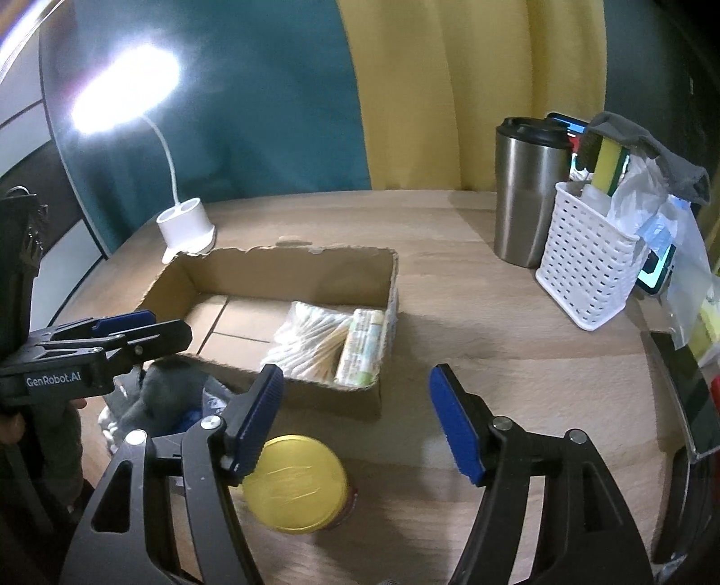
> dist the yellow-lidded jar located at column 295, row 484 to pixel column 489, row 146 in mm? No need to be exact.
518 millimetres.
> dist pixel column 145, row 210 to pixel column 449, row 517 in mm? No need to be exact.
896 millimetres.
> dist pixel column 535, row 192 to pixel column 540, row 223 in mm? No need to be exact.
37 millimetres.
